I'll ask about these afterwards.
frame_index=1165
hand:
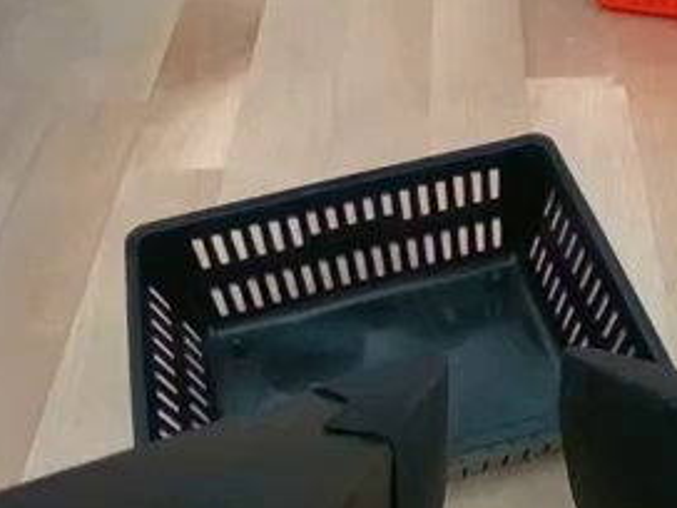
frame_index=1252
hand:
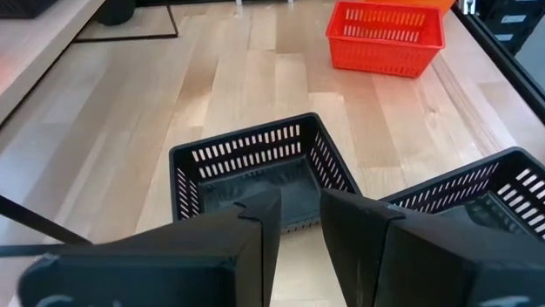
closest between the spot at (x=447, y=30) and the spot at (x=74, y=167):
The spot at (x=74, y=167)
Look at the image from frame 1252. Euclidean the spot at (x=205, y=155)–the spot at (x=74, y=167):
18 cm
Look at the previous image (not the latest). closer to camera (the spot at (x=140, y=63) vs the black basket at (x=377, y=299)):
The black basket at (x=377, y=299)
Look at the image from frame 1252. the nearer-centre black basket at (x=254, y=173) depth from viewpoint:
31 cm
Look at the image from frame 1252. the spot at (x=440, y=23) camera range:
39 cm
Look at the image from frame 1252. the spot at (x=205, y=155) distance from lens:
29 cm
